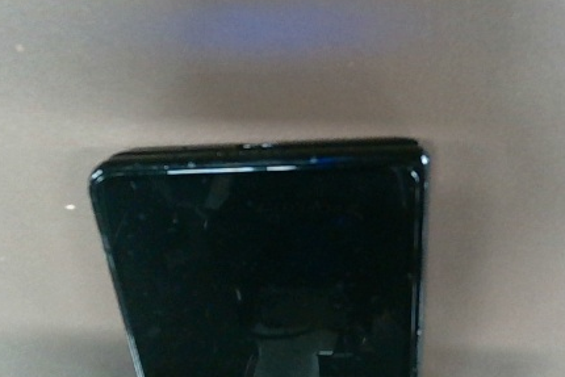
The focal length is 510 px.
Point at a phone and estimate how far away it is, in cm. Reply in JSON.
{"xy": [266, 260], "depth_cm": 11.0}
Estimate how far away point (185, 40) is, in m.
0.100
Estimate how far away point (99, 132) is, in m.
0.110
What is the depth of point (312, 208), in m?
0.104
